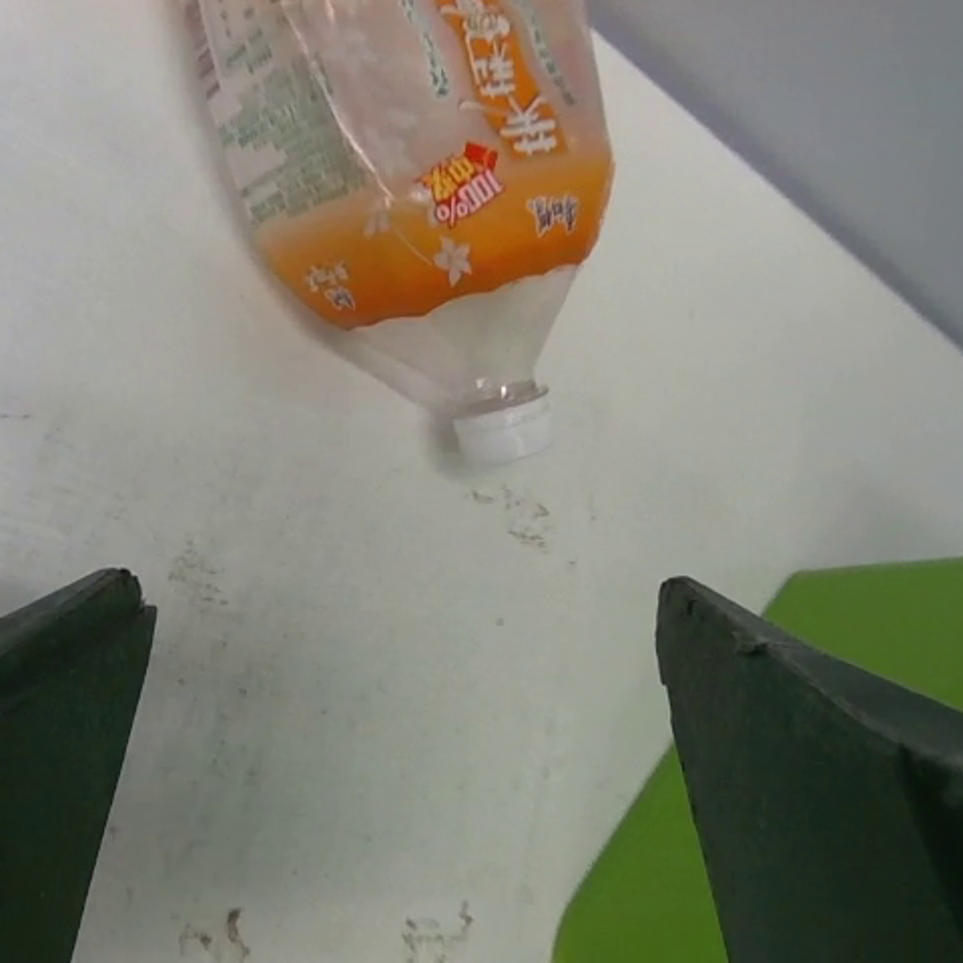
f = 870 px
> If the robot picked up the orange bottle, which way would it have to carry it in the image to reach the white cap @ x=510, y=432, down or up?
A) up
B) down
B
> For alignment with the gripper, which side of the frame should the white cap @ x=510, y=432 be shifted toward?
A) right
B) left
B
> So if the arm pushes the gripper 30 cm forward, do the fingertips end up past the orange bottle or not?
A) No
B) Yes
B
